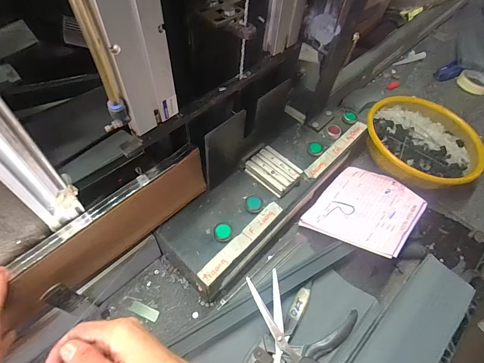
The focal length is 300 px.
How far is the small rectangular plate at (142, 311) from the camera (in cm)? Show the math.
Edges: (131, 304), (158, 317)
Real span ≈ 4.6 cm
Span in the image = sqrt((158 - 131)^2 + (317 - 304)^2) = 30 px
Depth = focal length * real span / span in the image = 300 * 4.6 / 30 = 46.0 cm
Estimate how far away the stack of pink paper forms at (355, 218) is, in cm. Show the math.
Edges: (322, 192), (414, 227)
Real span ≈ 18.0 cm
Span in the image = sqrt((414 - 322)^2 + (227 - 192)^2) = 98 px
Depth = focal length * real span / span in the image = 300 * 18.0 / 98 = 55.1 cm
